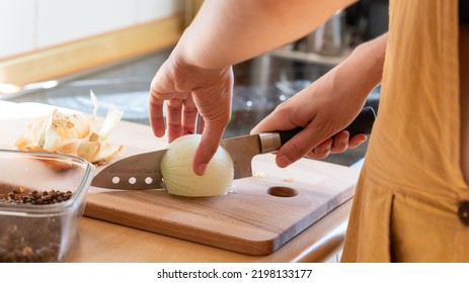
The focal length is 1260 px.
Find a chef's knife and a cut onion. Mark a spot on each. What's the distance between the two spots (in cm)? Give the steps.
Chef's knife: pixel (235, 147), depth: about 136.0 cm
Cut onion: pixel (186, 175), depth: about 132.4 cm
Gap in the image plane: about 5.9 cm
Depth gap = 136.0 - 132.4 = 3.6 cm
Distance = sqrt(gap in the image plane^2 + depth gap^2) = sqrt(5.9^2 + 3.6^2) = 6.9 cm
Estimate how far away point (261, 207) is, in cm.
132.7
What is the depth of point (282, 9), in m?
1.081
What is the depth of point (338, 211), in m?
1.386
